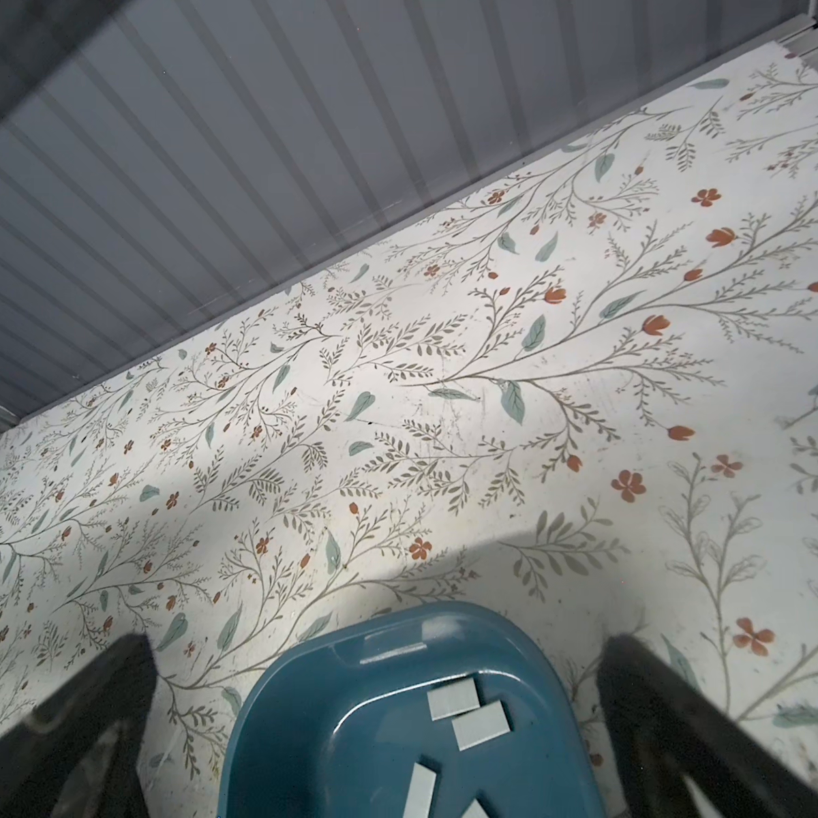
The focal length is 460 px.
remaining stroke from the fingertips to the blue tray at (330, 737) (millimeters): 87
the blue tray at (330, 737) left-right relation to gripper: left
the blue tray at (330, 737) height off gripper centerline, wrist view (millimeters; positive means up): -185
